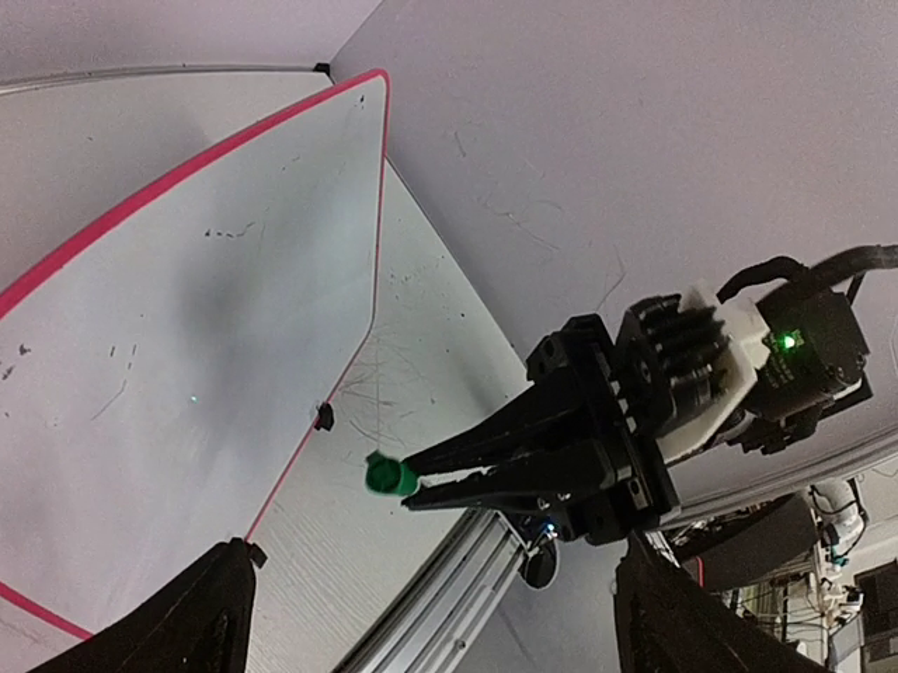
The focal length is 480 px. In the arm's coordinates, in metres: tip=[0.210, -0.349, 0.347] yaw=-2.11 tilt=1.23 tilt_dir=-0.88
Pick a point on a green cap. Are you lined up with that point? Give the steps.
Green cap: at (390, 477)
Where the gripper would land, going straight down: (145, 583)
Offset right in the image ~ 0.027 m
Offset up in the image ~ 0.042 m
Image right, in the arm's axes = (cos(yaw), sin(yaw)) = (cos(-2.11), sin(-2.11)) = (-0.513, -0.858)
Image up, in the arm's axes = (-sin(yaw), cos(yaw)) = (0.858, -0.513)
Move = offset right * image right + offset up * image up = 0.027 * (-0.513, -0.858) + 0.042 * (0.858, -0.513) = (0.022, -0.045) m
New position = tip + move = (0.210, -0.349) + (0.022, -0.045) = (0.232, -0.394) m
Length of the move = sqrt(0.022**2 + (-0.045)**2) = 0.050 m
Lined up (within 0.02 m)? 0.050 >= 0.02, so no
